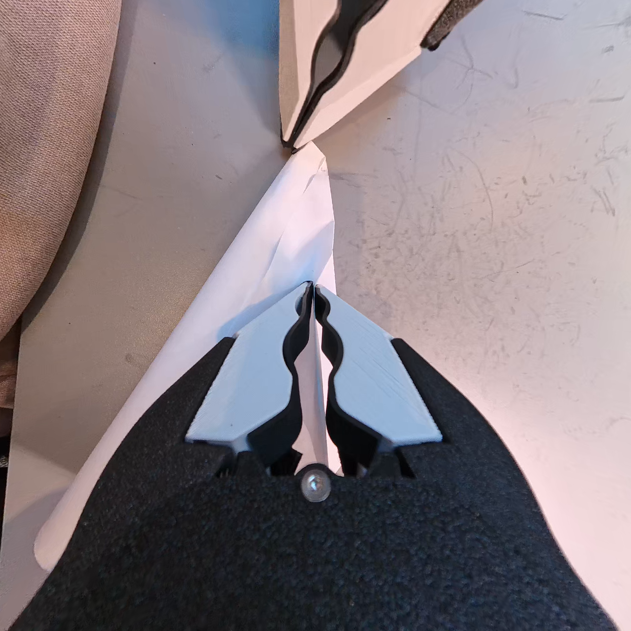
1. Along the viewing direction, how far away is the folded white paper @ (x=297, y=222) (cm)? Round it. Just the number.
15
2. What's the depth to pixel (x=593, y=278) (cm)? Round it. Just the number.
19
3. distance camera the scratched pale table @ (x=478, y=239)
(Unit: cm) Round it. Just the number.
17
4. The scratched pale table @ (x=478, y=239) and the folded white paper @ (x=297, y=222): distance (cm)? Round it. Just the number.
12
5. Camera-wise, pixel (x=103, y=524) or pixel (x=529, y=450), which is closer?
pixel (x=103, y=524)
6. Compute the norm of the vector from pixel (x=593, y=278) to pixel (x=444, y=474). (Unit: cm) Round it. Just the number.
23
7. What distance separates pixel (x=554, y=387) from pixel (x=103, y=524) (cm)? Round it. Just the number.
27
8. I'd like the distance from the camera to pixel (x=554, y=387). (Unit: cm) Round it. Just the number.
20
